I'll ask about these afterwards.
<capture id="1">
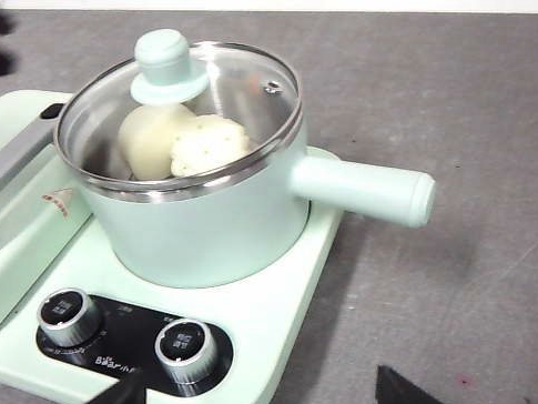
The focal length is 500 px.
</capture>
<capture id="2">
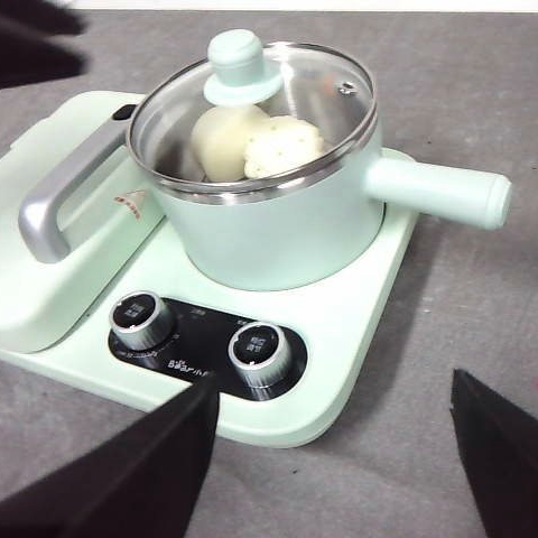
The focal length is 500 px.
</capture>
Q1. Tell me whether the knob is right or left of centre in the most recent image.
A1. Left

